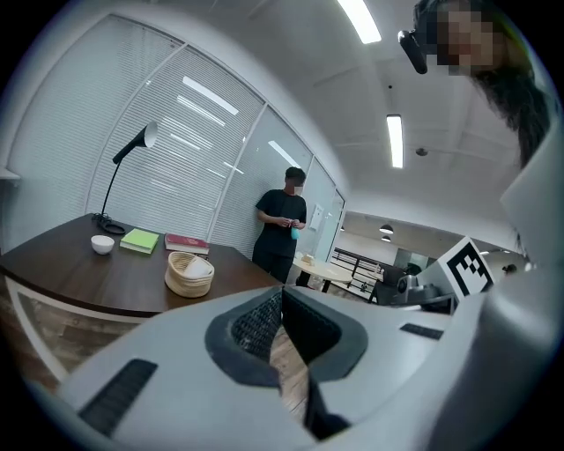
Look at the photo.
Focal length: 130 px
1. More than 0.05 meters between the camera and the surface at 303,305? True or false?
True.
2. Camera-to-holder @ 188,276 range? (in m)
0.34 meters.
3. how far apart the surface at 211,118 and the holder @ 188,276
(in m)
1.27 meters.
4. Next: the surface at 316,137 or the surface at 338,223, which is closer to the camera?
The surface at 316,137.
